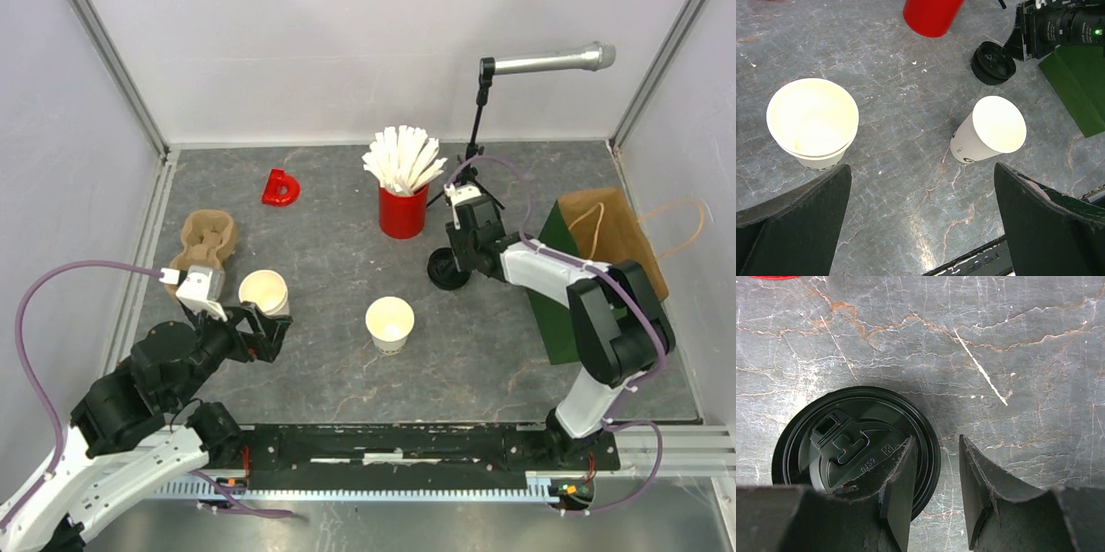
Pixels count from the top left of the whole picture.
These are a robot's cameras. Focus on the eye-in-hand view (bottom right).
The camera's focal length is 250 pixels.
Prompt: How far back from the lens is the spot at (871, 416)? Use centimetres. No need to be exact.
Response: 15

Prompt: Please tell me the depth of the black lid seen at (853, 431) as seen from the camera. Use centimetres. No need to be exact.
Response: 15

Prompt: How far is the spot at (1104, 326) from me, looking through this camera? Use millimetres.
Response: 181

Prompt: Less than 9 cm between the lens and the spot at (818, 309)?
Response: No.

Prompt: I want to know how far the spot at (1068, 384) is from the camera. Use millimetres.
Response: 187

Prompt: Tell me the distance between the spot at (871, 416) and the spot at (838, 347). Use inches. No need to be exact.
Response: 2

